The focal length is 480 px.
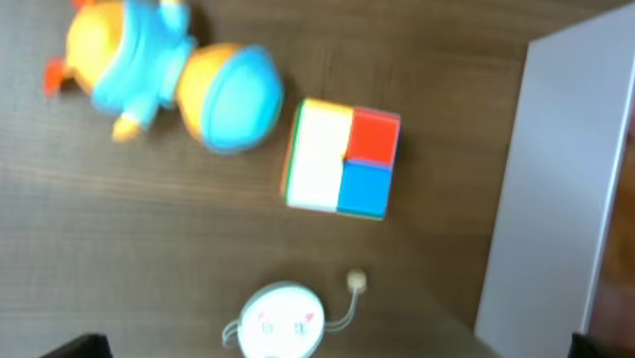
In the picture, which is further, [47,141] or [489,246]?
[489,246]

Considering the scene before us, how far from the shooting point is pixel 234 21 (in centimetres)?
27.0

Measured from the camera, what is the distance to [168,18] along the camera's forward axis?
23.6 centimetres

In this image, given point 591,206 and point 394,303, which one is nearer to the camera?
point 591,206

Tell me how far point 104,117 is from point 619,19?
0.875 feet

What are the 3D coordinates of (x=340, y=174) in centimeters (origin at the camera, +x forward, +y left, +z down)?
(23.2, -1.2, -0.2)

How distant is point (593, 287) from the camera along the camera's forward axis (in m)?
0.207

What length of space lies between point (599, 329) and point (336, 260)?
192 mm

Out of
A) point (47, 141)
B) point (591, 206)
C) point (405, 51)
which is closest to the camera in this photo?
point (591, 206)

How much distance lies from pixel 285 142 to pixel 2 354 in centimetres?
19.2

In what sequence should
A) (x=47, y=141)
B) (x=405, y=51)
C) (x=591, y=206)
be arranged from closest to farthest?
(x=591, y=206), (x=47, y=141), (x=405, y=51)

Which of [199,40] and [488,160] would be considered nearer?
[199,40]

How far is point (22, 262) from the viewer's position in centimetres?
26.0

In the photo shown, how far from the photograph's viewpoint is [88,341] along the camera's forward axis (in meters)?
0.090

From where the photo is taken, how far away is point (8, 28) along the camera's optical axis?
0.255 metres

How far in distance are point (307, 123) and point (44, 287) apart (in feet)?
0.559

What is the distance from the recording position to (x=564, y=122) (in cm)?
24.5

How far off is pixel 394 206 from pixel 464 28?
118 millimetres

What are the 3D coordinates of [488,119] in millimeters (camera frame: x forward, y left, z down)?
(294, -108, -38)

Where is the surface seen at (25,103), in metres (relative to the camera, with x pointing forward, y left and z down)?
(0.257, 0.154, -0.040)

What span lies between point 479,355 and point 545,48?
0.645ft

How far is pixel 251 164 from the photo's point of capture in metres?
0.275

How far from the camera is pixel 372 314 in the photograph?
0.290 metres
